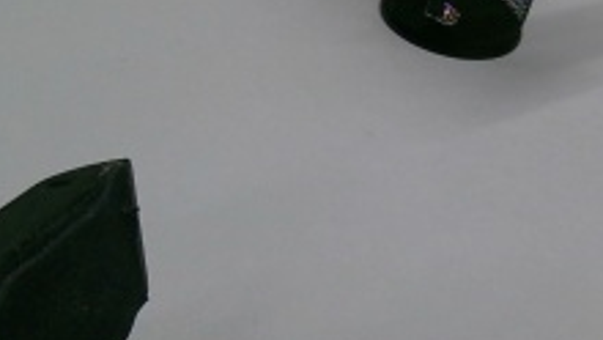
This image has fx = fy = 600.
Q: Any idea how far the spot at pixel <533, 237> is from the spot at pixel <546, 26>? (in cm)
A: roughly 18.3 centimetres
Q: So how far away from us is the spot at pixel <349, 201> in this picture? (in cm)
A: roughly 22.5 centimetres
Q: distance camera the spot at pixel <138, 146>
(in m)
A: roughly 0.237 metres
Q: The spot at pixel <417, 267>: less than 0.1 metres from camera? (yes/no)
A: no
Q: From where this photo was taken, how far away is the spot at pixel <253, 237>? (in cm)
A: roughly 20.9 centimetres
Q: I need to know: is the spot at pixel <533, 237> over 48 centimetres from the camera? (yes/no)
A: no
